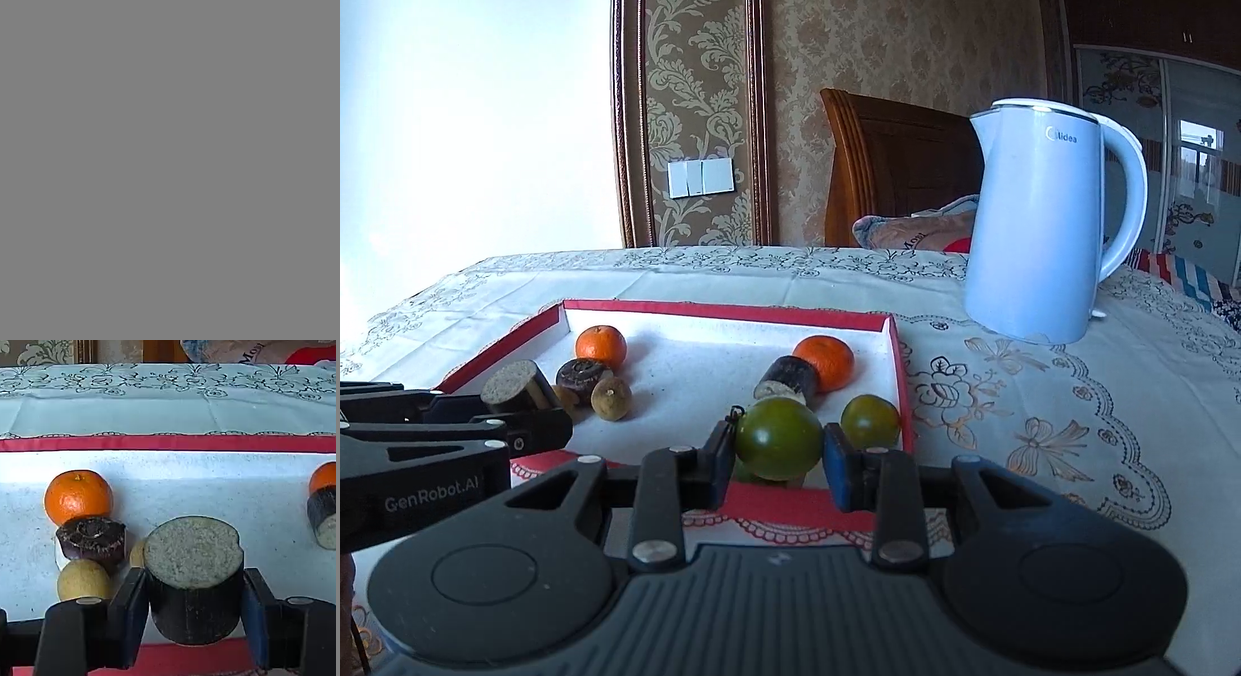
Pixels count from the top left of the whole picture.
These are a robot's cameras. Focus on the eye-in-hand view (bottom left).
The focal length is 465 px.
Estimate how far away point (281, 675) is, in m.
0.20
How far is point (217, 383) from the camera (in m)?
0.59
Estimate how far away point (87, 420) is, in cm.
45.0
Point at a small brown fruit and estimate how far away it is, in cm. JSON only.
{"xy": [82, 580], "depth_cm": 21.4}
